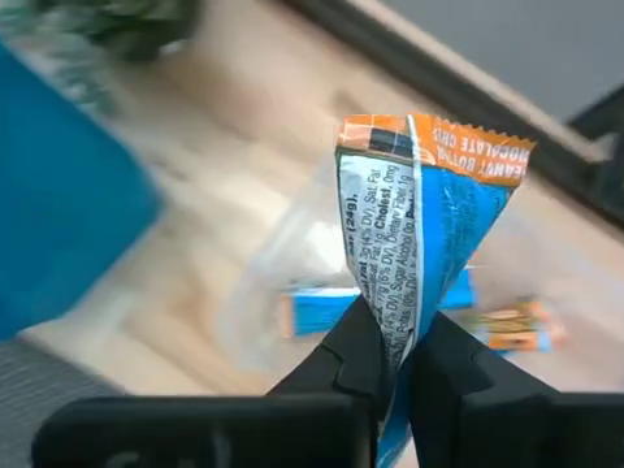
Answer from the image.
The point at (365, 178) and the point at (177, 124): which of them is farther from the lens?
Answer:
The point at (177, 124) is deeper.
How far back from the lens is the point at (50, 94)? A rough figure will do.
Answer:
Somewhere near 297 mm.
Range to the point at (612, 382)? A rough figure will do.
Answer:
I'd say 270 mm.
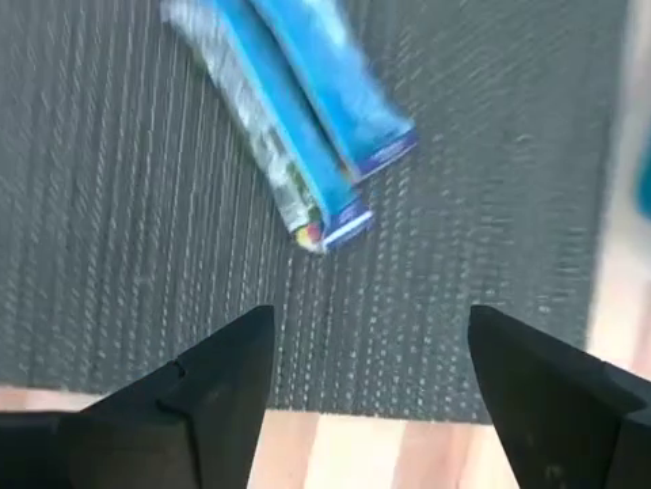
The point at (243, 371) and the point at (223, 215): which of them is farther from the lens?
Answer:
The point at (223, 215) is deeper.
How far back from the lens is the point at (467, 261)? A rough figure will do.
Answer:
Somewhere near 223 mm.
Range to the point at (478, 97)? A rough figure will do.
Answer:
I'd say 222 mm.
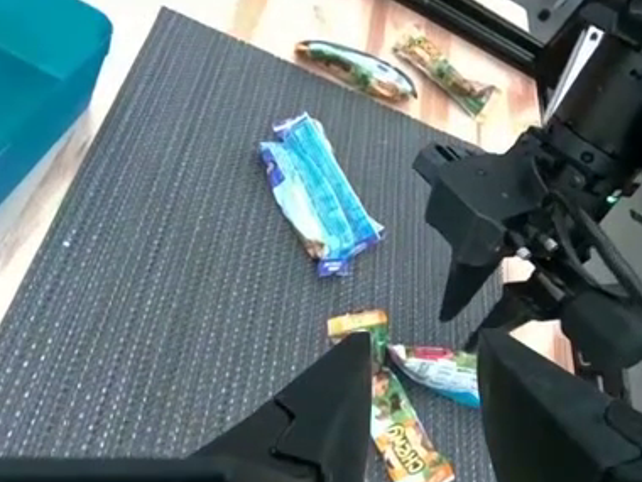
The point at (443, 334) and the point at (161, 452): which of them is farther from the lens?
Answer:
The point at (443, 334) is deeper.
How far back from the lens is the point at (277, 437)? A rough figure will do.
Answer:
Somewhere near 65 mm.
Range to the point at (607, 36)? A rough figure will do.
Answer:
I'd say 268 mm.
